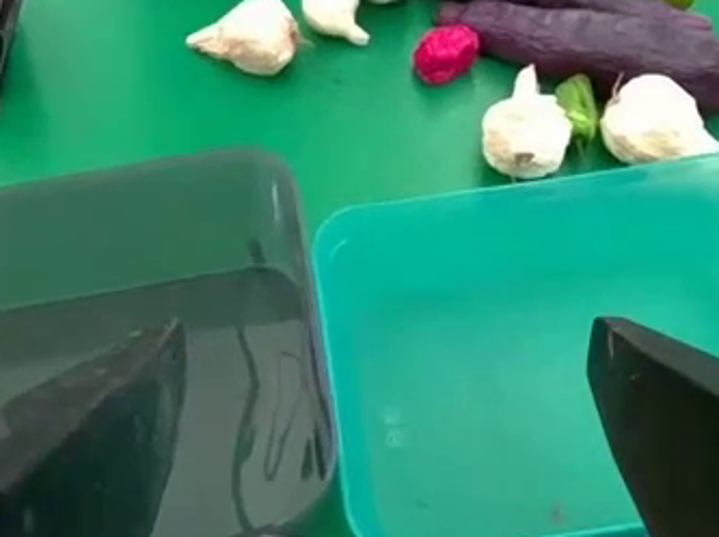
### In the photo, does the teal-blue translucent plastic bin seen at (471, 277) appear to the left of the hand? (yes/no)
No

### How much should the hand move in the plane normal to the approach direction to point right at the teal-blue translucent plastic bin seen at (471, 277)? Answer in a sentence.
Aligning the claw with the teal-blue translucent plastic bin seen at (471, 277) in the tool frame takes 0.051 m to the right and 0.074 m down.

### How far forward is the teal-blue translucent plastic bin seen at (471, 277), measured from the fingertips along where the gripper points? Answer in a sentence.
The forward offset of the teal-blue translucent plastic bin seen at (471, 277) from the gripper's fingertips along the approach axis is 0.193 m.

